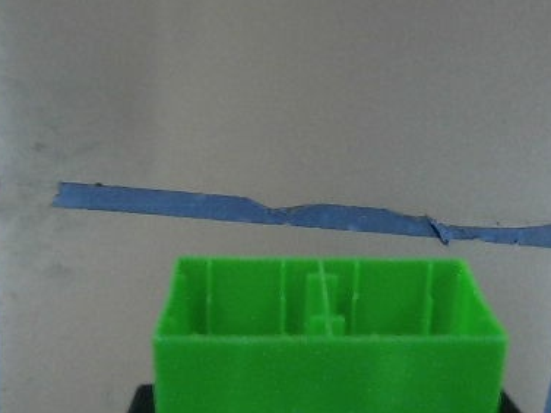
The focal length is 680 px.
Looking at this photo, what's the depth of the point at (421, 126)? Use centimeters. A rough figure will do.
Around 25 cm.

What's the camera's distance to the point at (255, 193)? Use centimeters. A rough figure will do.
It's about 26 cm away.

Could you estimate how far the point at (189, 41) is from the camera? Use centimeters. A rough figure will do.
Estimated at 24 cm.

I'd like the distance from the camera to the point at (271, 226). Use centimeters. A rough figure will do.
It's roughly 26 cm from the lens.

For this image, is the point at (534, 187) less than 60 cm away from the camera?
Yep

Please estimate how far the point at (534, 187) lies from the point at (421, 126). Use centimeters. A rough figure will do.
Estimated: 5 cm.

